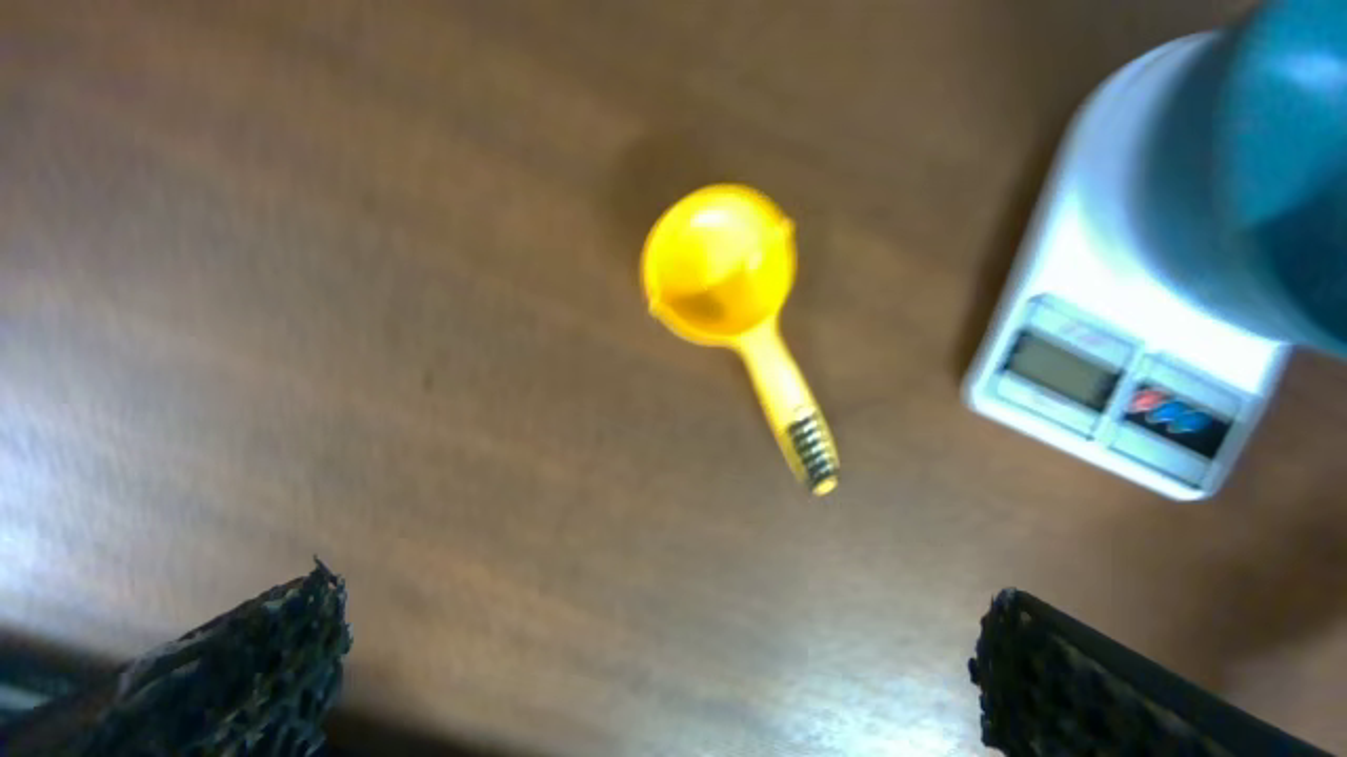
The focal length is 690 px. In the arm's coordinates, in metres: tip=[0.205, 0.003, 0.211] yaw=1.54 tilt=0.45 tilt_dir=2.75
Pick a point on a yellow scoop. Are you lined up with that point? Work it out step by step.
Yellow scoop: at (718, 261)
Where the gripper would land: (588, 435)
Offset right in the image ≈ 0.056 m
Offset up in the image ≈ 0.080 m
Image right, in the arm's axes = (cos(yaw), sin(yaw)) = (cos(1.54), sin(1.54)) = (0.031, 1.000)
Image up, in the arm's axes = (-sin(yaw), cos(yaw)) = (-1.000, 0.031)
Move = offset right × image right + offset up × image up = 0.056 × (0.031, 1.000) + 0.080 × (-1.000, 0.031) = (-0.078, 0.058) m
Goal = tip + move = (0.205, 0.003) + (-0.078, 0.058) = (0.127, 0.061) m
Distance to move = √((-0.078)² + 0.058²) = 0.097 m
Lined up (within 0.02 m)? 0.097 ≥ 0.02, so no
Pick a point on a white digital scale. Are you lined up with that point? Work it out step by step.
White digital scale: at (1129, 379)
Where the gripper would land: (588, 435)
Offset right in the image ≈ 0.271 m
Offset up in the image ≈ 0.028 m
Image right, in the arm's axes = (cos(yaw), sin(yaw)) = (cos(1.54), sin(1.54)) = (0.031, 1.000)
Image up, in the arm's axes = (-sin(yaw), cos(yaw)) = (-1.000, 0.031)
Move = offset right × image right + offset up × image up = 0.271 × (0.031, 1.000) + 0.028 × (-1.000, 0.031) = (-0.020, 0.272) m
Goal = tip + move = (0.205, 0.003) + (-0.020, 0.272) = (0.185, 0.275) m
Distance to move = √((-0.020)² + 0.272²) = 0.273 m
Lined up (within 0.02 m)? 0.273 ≥ 0.02, so no
